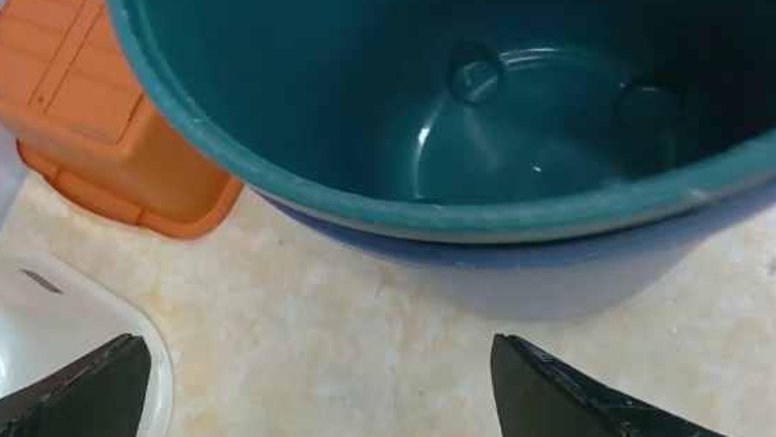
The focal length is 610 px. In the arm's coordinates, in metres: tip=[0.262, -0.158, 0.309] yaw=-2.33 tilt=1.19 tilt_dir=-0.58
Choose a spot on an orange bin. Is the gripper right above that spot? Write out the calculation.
Orange bin: pixel (48, 80)
Going straight down, the gripper lands at: (490, 413)
Gap right in the image ≈ -0.310 m
Gap up in the image ≈ 0.263 m
Image right, in the arm's axes = (cos(yaw), sin(yaw)) = (cos(-2.33), sin(-2.33)) = (-0.688, -0.725)
Image up, in the arm's axes = (-sin(yaw), cos(yaw)) = (0.725, -0.688)
Move = gap right × image right + gap up × image up = -0.310 × (-0.688, -0.725) + 0.263 × (0.725, -0.688) = (0.404, 0.044) m
Target = tip + move = (0.262, -0.158) + (0.404, 0.044) = (0.666, -0.114) m
Distance to move = √(0.404² + 0.044²) = 0.406 m
Lined up (within 0.02 m)? 0.406 ≥ 0.02, so no
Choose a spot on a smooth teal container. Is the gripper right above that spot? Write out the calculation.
Smooth teal container: pixel (465, 90)
Going straight down, the gripper lands at: (490, 413)
Gap right in the image ≈ 0.007 m, ignoring height (the point only appears left of the landing spot because of the viewpoint)
Gap up in the image ≈ 0.218 m
Image right, in the arm's axes = (cos(yaw), sin(yaw)) = (cos(-2.33), sin(-2.33)) = (-0.688, -0.725)
Image up, in the arm's axes = (-sin(yaw), cos(yaw)) = (0.725, -0.688)
Move = gap right × image right + gap up × image up = 0.007 × (-0.688, -0.725) + 0.218 × (0.725, -0.688) = (0.153, -0.155) m
Target = tip + move = (0.262, -0.158) + (0.153, -0.155) = (0.415, -0.313) m
Distance to move = √(0.153² + (-0.155)²) = 0.218 m
Lined up (within 0.02 m)? 0.218 ≥ 0.02, so no
